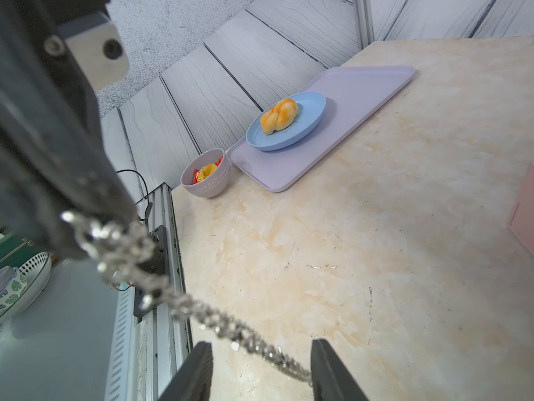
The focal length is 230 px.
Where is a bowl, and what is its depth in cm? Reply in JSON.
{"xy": [212, 186], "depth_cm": 47.1}
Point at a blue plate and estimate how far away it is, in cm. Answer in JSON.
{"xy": [311, 102], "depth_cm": 53.3}
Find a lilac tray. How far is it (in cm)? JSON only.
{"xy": [356, 89], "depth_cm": 49.9}
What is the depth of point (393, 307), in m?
0.227
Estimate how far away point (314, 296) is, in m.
0.270
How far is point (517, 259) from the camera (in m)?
0.205
